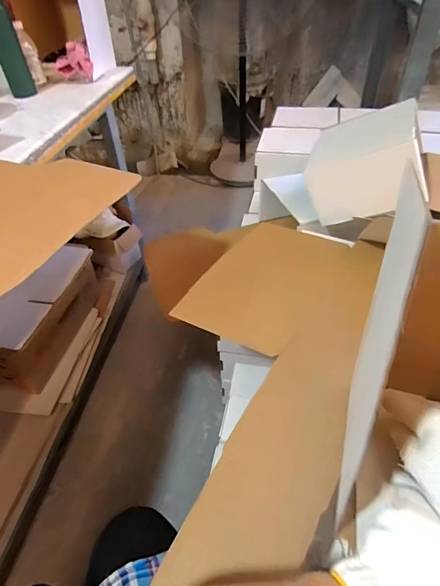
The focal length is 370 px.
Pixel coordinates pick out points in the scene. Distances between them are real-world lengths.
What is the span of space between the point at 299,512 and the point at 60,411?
84.9 centimetres

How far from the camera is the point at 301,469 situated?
0.409 metres

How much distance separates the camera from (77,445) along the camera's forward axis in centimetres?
114.9

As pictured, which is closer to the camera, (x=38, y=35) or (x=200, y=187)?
(x=38, y=35)

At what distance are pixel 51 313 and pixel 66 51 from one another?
736mm

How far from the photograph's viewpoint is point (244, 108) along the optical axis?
2260 mm

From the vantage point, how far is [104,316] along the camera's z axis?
1306 millimetres

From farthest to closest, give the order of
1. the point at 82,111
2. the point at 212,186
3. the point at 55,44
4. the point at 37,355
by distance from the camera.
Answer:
1. the point at 212,186
2. the point at 55,44
3. the point at 37,355
4. the point at 82,111

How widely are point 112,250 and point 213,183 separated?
1151 mm

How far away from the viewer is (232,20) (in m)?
2.320

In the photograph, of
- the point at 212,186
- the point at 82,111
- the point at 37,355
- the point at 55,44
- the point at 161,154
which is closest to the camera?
the point at 82,111

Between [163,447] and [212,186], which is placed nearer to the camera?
[163,447]

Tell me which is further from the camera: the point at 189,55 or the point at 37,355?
the point at 189,55

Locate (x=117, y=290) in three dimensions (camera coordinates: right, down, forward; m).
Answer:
(-0.378, -0.011, 1.374)

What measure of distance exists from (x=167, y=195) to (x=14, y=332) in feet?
4.746

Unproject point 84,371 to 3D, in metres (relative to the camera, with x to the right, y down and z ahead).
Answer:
(-0.414, 0.240, 1.143)

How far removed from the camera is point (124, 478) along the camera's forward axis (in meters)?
1.089

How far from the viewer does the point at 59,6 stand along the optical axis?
1.122 m

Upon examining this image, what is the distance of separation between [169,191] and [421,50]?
1420 mm

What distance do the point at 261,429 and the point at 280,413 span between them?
3.2cm

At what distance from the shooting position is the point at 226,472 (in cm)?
42.0

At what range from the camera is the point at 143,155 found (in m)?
2.731

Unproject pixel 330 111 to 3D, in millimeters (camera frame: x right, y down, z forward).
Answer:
(401, -659, 1352)
